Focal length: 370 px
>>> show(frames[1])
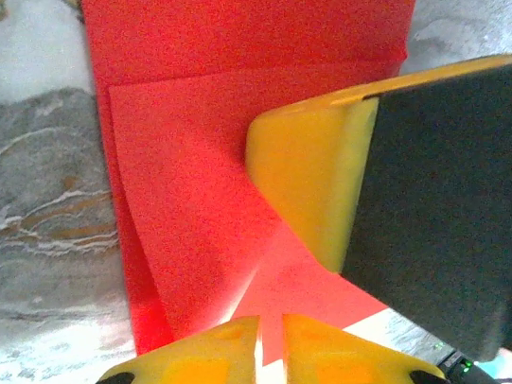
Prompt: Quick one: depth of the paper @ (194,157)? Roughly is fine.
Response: Approximately 0.09 meters.

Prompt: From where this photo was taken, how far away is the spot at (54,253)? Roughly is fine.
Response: 0.08 meters, roughly.

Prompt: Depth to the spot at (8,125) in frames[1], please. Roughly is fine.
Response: About 0.06 meters.

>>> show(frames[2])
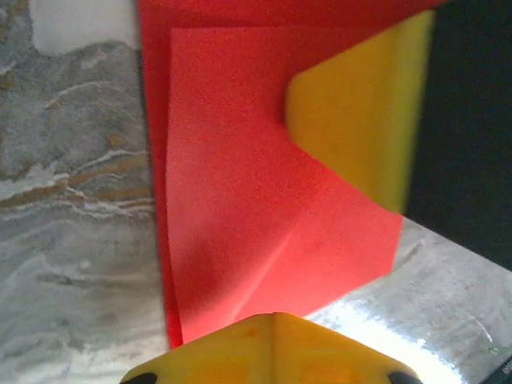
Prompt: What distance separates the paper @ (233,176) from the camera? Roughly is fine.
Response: I'd say 0.09 meters.

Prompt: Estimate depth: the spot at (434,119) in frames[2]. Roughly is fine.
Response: 0.06 meters from the camera.

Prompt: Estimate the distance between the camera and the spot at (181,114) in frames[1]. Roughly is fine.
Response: Close to 0.08 meters.

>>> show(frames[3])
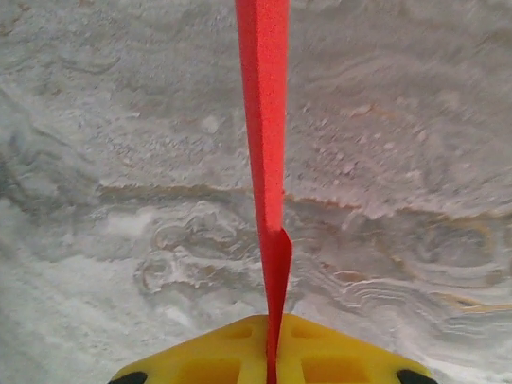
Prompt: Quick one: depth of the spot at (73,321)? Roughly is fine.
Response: 0.25 meters, roughly.

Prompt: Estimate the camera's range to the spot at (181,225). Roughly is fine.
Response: Roughly 0.22 meters from the viewpoint.

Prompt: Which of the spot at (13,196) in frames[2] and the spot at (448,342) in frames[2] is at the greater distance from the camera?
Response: I think the spot at (448,342) in frames[2].

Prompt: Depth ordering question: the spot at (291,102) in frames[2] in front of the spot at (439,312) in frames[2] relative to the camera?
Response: Yes.

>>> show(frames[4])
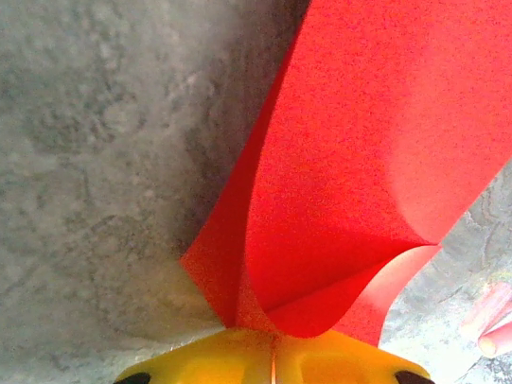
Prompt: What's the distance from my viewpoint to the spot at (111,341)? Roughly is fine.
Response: Somewhere near 0.06 meters.

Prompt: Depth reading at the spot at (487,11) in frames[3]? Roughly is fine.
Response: About 0.17 meters from the camera.

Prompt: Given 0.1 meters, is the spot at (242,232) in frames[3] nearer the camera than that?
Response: No.

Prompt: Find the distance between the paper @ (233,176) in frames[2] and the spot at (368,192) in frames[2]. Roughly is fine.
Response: 0.04 meters

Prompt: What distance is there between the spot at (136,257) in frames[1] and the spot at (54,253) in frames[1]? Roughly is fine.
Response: roughly 0.02 meters

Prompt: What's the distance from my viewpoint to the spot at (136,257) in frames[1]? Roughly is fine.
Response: It's roughly 0.09 meters from the lens.

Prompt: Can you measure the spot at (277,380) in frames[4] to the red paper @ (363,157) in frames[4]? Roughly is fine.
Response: That's roughly 0.04 meters.

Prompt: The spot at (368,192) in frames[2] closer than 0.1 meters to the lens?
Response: Yes.

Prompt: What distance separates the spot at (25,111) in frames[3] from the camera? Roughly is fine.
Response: The depth is 0.27 meters.

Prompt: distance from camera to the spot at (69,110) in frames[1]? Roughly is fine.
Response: Approximately 0.07 meters.

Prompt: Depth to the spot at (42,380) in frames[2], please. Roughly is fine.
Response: The depth is 0.09 meters.

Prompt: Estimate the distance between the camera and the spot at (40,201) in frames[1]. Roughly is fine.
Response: Depth: 0.07 meters.

